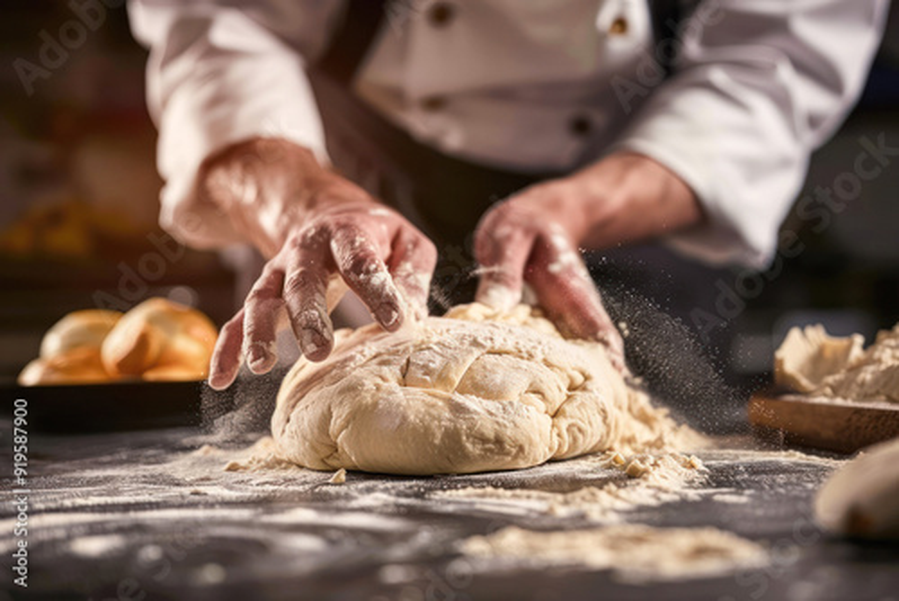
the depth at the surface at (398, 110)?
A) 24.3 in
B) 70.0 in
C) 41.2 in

C)

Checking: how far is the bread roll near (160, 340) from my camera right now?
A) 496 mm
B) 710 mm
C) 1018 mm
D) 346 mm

C)

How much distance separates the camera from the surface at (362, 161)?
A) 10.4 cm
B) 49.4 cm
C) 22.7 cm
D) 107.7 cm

D)

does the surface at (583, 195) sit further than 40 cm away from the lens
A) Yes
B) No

A)

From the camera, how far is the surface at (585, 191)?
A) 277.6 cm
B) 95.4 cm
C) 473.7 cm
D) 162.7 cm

B)

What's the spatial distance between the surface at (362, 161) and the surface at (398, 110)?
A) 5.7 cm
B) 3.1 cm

A)

